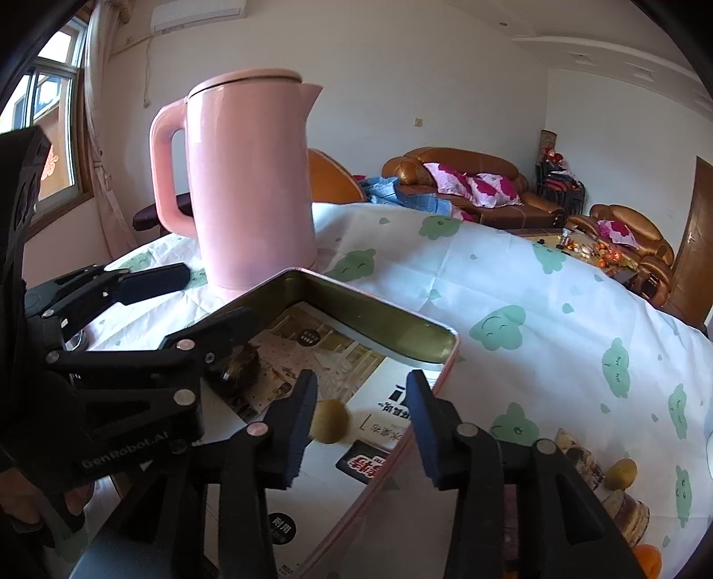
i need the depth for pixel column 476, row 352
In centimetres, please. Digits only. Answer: 21.4
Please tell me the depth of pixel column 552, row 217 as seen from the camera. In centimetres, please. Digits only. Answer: 241.3
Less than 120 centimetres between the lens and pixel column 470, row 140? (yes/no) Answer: no
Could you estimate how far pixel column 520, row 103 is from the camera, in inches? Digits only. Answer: 98.1
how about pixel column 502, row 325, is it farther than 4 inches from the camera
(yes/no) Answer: yes
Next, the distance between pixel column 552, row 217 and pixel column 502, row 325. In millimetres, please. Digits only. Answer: 3164
